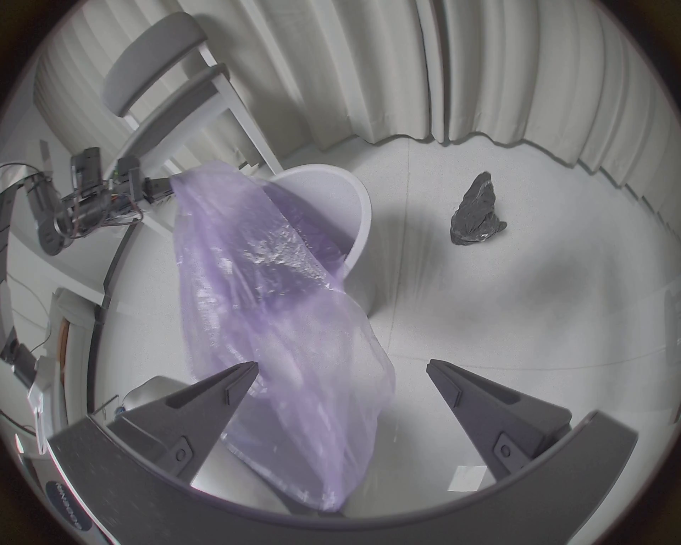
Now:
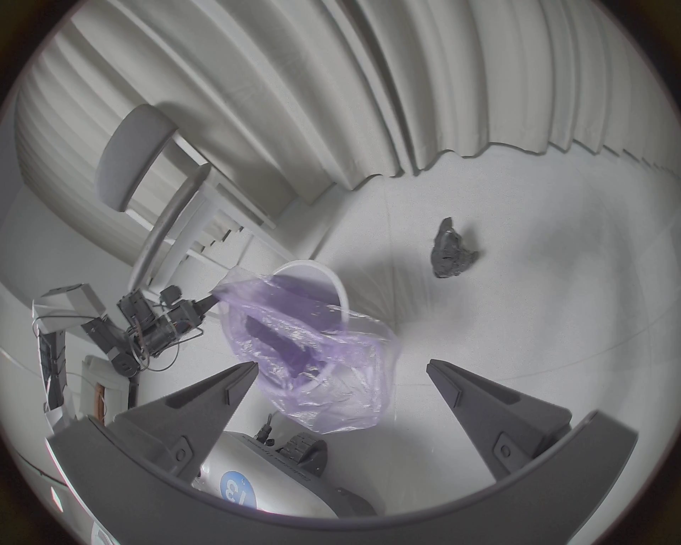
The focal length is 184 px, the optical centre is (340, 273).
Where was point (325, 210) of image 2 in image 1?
[339, 158]
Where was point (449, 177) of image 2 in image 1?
[479, 157]
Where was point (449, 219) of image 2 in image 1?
[487, 173]
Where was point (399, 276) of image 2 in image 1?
[412, 234]
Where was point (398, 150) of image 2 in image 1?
[433, 114]
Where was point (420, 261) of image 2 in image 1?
[436, 223]
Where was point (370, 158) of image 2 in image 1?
[402, 115]
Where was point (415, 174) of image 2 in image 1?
[444, 144]
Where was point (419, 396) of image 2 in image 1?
[413, 373]
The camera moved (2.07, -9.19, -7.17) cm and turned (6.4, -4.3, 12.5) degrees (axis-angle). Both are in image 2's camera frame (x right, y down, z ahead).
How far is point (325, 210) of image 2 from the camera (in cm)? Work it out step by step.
Same point in image 1: (339, 158)
Lens distortion: too large to triangulate
Depth ≈ 73.9 cm
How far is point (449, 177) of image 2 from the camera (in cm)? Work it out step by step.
Same point in image 1: (479, 157)
Lens distortion: too large to triangulate
Depth ≈ 52.7 cm
